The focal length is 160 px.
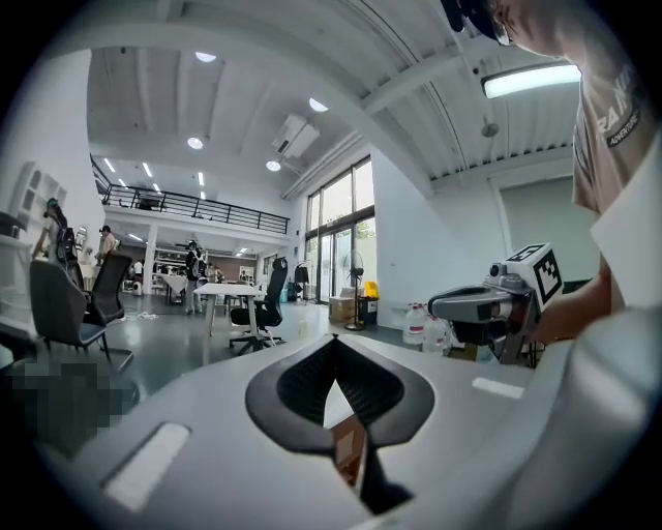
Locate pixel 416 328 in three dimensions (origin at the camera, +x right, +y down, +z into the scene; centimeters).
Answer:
(108.5, 88.2, 179.6)

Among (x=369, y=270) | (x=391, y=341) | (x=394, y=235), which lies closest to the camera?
(x=391, y=341)

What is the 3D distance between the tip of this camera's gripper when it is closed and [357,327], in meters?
2.699

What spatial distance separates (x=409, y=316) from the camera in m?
1.919

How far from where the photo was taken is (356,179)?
13.964 ft

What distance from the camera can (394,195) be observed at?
2913 millimetres

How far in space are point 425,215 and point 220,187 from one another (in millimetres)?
6497

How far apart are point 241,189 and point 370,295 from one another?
19.386 feet

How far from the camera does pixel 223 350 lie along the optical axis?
135.5cm

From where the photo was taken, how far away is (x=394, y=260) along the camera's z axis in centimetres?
283.6

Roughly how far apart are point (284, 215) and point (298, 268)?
8.420 ft

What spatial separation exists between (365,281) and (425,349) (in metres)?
2.164

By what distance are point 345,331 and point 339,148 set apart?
4640 mm

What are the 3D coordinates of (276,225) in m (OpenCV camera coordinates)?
(-2.291, -1.465, 6.110)

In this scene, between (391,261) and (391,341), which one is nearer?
(391,341)

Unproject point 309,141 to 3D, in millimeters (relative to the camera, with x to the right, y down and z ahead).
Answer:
(-691, -3613, 4020)

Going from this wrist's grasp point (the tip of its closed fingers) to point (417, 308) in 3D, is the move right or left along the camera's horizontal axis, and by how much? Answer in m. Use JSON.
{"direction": "right", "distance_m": 1.136}

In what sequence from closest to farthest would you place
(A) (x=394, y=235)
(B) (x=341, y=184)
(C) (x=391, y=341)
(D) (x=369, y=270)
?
(C) (x=391, y=341), (A) (x=394, y=235), (D) (x=369, y=270), (B) (x=341, y=184)

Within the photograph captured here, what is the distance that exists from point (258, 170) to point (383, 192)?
503.6cm

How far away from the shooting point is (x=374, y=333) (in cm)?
232.1

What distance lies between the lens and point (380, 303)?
2.885m

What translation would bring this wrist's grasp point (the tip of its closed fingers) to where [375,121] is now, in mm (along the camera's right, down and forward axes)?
(404, -1381, 1058)

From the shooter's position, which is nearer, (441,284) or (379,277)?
(441,284)

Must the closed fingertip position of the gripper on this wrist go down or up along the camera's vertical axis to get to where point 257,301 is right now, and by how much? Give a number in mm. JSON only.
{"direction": "down", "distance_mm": 354}

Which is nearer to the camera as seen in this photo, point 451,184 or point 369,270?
point 451,184

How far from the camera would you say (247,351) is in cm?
137.9

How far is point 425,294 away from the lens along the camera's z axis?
7.585ft
